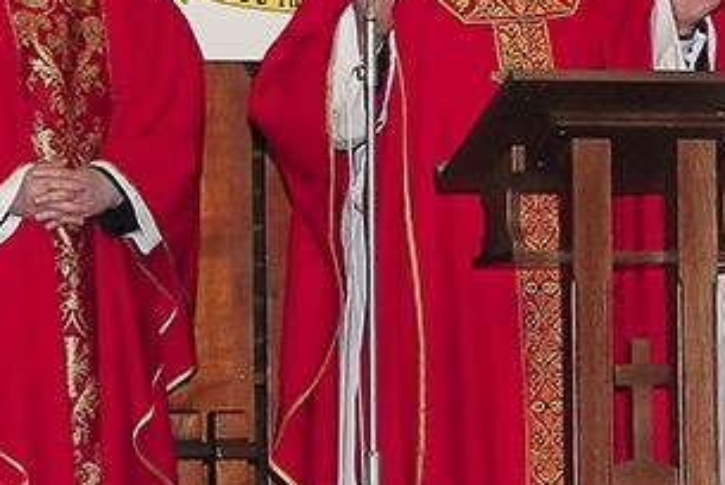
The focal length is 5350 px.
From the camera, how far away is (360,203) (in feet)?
38.5

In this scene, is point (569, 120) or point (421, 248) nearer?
point (569, 120)

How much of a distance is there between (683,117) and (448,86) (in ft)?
7.16

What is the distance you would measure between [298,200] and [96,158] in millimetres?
577

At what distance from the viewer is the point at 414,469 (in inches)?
454

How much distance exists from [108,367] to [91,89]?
0.63 meters

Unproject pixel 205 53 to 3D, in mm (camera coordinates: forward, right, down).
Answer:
(13901, -407, -491)

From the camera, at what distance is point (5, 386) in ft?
37.5

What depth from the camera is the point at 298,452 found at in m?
12.1

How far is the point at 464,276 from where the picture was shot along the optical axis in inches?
459

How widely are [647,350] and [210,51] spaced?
4194mm

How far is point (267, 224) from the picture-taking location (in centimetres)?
1408

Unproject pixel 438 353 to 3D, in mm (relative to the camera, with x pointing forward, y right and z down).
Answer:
(11589, 165, 239)

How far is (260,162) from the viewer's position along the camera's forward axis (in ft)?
48.2

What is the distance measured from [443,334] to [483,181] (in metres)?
1.45

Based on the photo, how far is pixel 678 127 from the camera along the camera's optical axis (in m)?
9.60

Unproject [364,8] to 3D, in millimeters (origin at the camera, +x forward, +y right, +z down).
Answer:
(10521, 5, -460)

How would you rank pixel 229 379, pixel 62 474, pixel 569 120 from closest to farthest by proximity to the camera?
pixel 569 120 → pixel 62 474 → pixel 229 379

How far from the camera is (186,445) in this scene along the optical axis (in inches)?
478

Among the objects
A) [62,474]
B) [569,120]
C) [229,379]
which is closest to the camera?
[569,120]

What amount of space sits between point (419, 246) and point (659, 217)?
0.55m

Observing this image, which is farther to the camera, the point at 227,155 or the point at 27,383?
the point at 227,155
